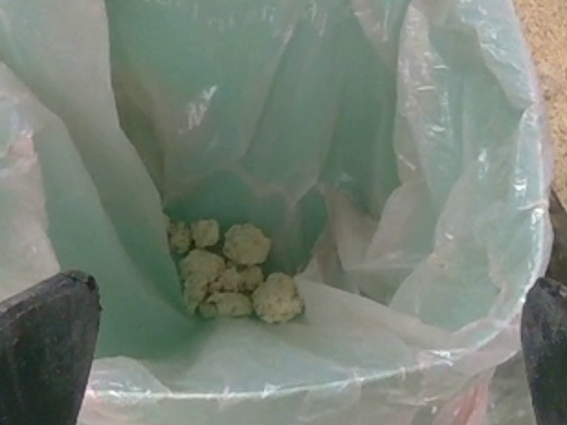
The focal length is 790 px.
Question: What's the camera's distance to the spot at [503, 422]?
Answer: That's 49 centimetres.

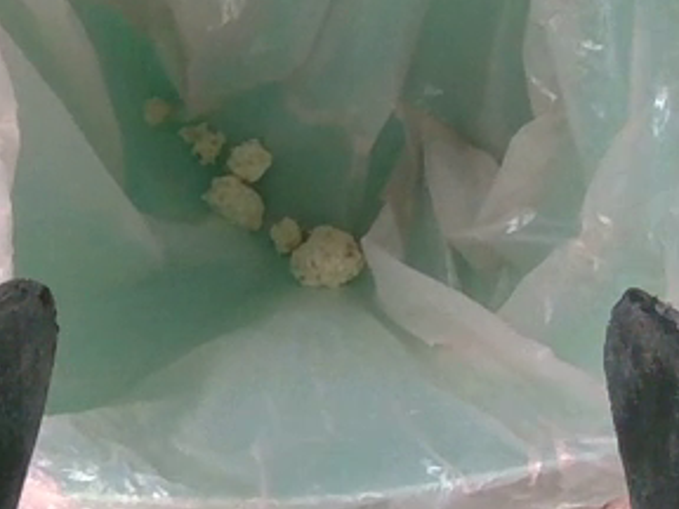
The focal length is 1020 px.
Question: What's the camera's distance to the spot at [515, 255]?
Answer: That's 33 centimetres.

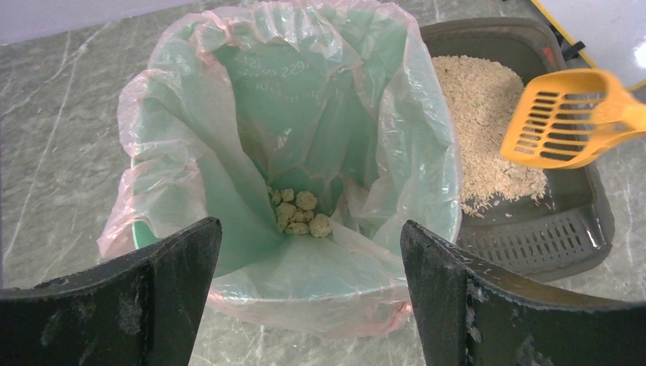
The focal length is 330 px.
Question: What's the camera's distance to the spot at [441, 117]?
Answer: That's 22 centimetres.

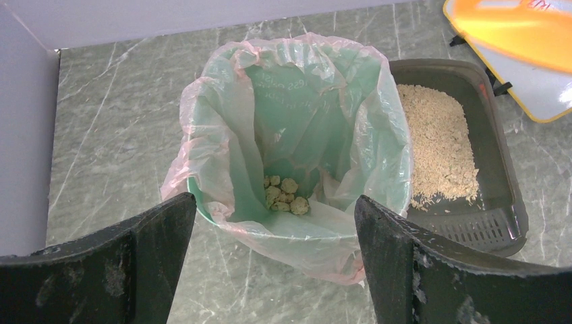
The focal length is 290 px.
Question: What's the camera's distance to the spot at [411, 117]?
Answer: That's 57 centimetres.

